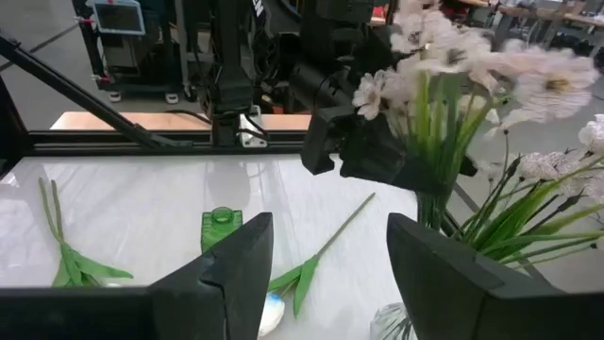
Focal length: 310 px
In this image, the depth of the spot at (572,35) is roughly 176.4 inches.
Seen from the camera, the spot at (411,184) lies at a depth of 9.0 inches.
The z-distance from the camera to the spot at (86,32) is 84.7 inches.
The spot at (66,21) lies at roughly 140.1 inches from the camera.
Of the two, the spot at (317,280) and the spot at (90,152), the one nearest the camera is the spot at (317,280).
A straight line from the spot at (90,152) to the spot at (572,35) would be 244.0 inches long.
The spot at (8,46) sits 17.3 inches from the camera.
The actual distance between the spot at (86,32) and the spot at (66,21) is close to 80.1 inches.
